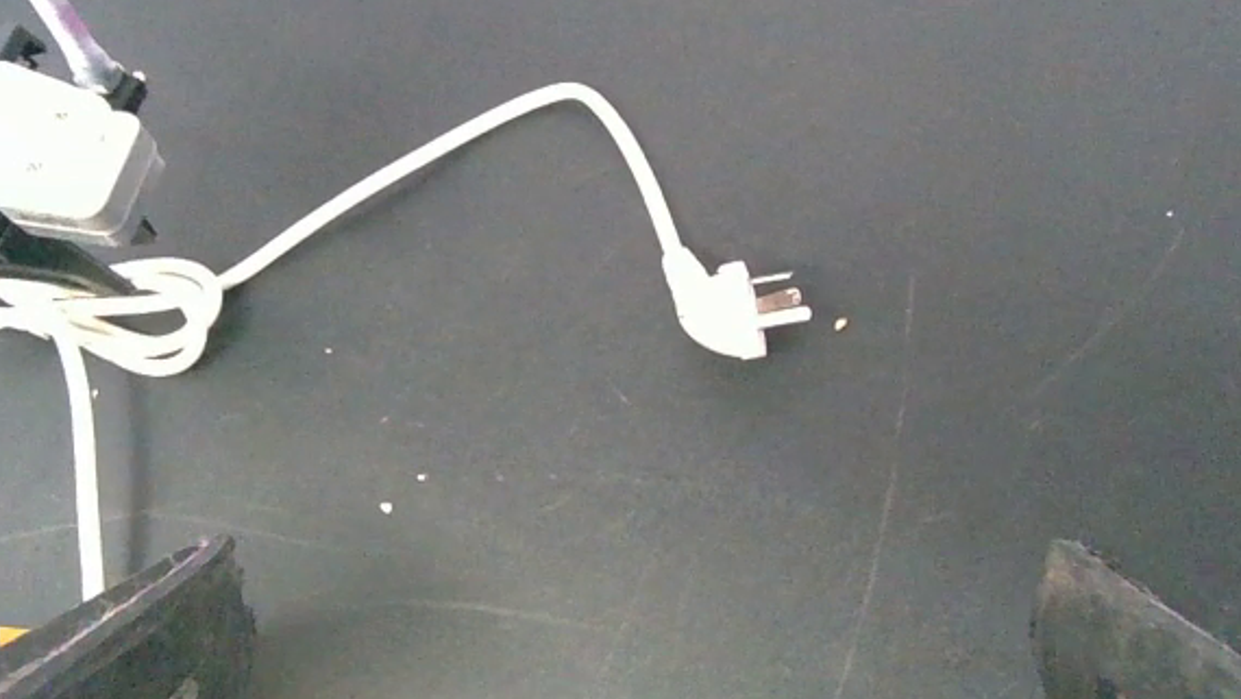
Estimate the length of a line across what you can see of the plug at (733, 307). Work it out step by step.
Real span ≈ 4.7 cm
Opposite edges: (670, 293), (797, 323)
Span in pixels = √((797 - 670)² + (323 - 293)²) = 130 px
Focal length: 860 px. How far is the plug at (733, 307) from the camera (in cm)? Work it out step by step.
Depth = focal length · real span / span in pixels = 860 · 4.7 / 130 = 31.1 cm
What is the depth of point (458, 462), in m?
0.33
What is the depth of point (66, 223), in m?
0.29
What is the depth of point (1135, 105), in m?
0.32
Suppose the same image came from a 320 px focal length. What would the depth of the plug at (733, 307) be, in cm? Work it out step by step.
Depth = focal length · real span / span in pixels = 320 · 4.7 / 130 = 11.6 cm
